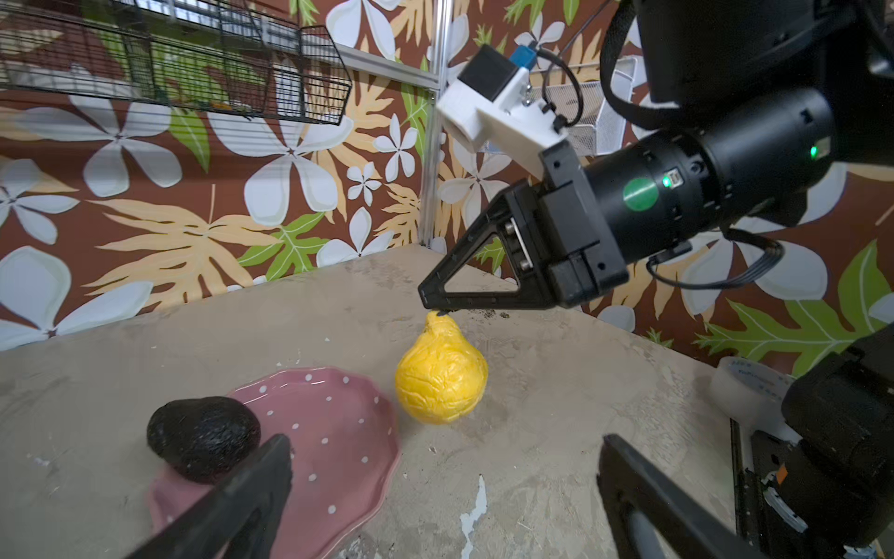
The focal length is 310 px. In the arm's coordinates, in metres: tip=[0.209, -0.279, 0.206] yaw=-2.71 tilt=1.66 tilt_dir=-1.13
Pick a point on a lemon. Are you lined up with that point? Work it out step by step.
Lemon: at (441, 375)
Spot straight below the gripper: below the picture
Offset right in the picture ≈ 0.003 m
Offset up in the picture ≈ 0.076 m
Picture right, in the arm's axes = (cos(yaw), sin(yaw)) = (cos(-2.71), sin(-2.71)) = (-0.908, -0.418)
Picture up, in the arm's axes = (-sin(yaw), cos(yaw)) = (0.418, -0.908)
Move = offset right · picture right + offset up · picture up = 0.003 · (-0.908, -0.418) + 0.076 · (0.418, -0.908) = (0.029, -0.070) m
New position = tip + move = (0.209, -0.279) + (0.029, -0.070) = (0.238, -0.349) m
Distance to move = √(0.029² + (-0.070)²) = 0.076 m
Lined up (within 0.02 m)? 0.076 ≥ 0.02, so no
